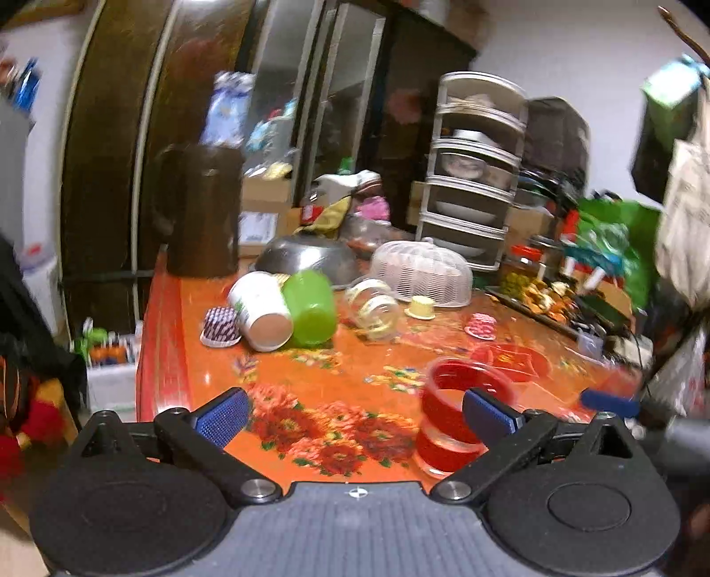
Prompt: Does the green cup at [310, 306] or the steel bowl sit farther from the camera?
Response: Farther: the steel bowl

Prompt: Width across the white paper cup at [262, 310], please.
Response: Approximately 5.8 cm.

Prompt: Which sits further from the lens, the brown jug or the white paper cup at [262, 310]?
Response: The brown jug, it's more distant.

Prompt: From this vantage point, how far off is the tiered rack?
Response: Maybe 69.9 cm.

